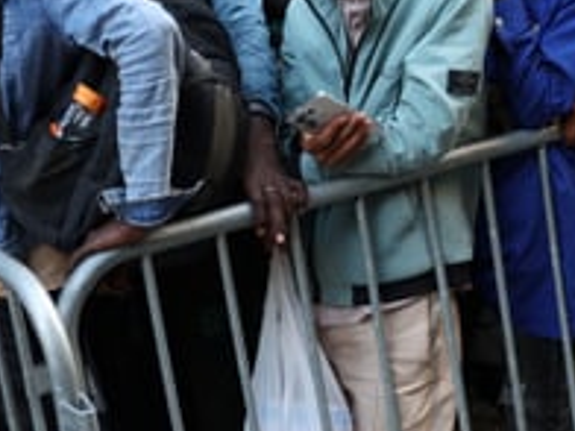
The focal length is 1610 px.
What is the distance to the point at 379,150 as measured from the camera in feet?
10.9

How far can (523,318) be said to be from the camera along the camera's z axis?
3739 millimetres

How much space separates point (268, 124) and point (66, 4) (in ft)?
1.79

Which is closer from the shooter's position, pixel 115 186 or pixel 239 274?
pixel 115 186

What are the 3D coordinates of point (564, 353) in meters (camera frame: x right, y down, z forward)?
(0.65, 0.33, 3.77)

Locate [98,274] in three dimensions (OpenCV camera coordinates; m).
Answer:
(-0.35, 0.11, 3.08)

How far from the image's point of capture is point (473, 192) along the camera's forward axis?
12.0 feet

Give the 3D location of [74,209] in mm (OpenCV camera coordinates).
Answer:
(-407, -12, 3153)

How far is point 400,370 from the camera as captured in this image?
3.56 m

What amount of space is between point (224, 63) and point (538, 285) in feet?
3.02

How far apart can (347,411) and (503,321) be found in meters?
0.43

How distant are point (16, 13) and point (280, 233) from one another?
0.68 metres

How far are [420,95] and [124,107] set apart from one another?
650 mm

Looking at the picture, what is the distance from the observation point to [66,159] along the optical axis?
315 centimetres

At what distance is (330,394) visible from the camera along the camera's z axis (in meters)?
3.46

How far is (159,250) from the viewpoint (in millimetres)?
3184

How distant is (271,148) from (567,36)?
0.76m

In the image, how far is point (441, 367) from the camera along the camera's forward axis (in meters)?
3.60

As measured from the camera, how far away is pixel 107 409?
3.83m
